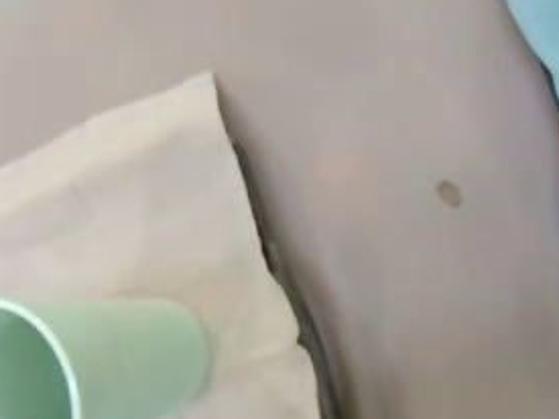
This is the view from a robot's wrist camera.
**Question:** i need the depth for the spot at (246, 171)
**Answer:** 42.5cm or so.

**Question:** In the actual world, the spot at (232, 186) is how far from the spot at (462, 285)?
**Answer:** Estimated: 14.1cm.

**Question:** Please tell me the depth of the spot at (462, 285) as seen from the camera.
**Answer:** It's roughly 39.8cm from the lens.

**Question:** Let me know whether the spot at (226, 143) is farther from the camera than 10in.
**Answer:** yep

